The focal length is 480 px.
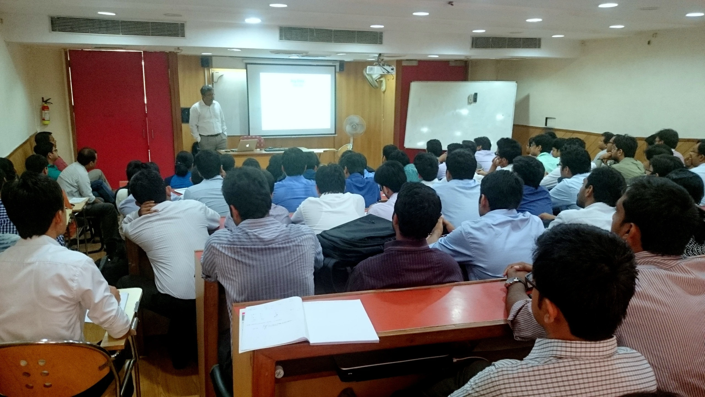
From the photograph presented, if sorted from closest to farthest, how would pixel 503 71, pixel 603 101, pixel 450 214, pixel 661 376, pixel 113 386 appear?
pixel 661 376
pixel 113 386
pixel 450 214
pixel 603 101
pixel 503 71

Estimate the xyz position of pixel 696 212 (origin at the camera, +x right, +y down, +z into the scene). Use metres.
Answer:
(1.18, 0.05, 1.63)

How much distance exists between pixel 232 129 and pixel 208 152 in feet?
16.6

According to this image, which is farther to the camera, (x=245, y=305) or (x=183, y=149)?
(x=183, y=149)

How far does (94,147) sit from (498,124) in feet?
22.0

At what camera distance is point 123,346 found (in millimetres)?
1844

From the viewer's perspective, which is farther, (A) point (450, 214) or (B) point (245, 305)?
(A) point (450, 214)

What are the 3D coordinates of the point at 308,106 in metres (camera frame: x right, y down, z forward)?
(-0.82, -1.71, 8.88)

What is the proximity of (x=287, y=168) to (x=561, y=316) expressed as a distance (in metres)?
2.95

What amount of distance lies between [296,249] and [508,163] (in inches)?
157

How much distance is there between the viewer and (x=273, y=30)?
6078mm

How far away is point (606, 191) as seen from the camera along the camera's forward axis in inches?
111

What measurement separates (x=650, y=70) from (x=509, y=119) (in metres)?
2.29

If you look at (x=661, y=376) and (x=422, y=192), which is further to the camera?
(x=422, y=192)

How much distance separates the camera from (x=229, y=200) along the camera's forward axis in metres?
2.04

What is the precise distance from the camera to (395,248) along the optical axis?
6.12ft

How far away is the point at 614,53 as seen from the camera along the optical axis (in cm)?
714

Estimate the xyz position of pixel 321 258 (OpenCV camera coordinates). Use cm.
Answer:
(-14, 26, 210)

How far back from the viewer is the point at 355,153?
13.8 feet

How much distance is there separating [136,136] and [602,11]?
655 cm

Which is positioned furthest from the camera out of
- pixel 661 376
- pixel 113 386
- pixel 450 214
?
pixel 450 214

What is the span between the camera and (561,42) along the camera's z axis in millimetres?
7504

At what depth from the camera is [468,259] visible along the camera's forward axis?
220 centimetres
